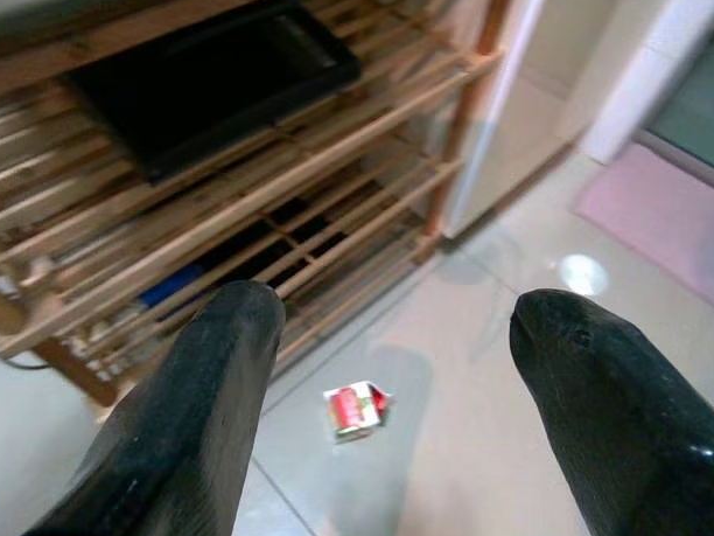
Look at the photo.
depth of the carton at <354, 410> (cm): 72.6
camera-to-point <364, 489> distance (cm): 72.6
point <468, 76> / the carton at <354, 410> distance (cm): 50.5
camera distance difference point <424, 270> vs point <527, 353> (cm): 83.4
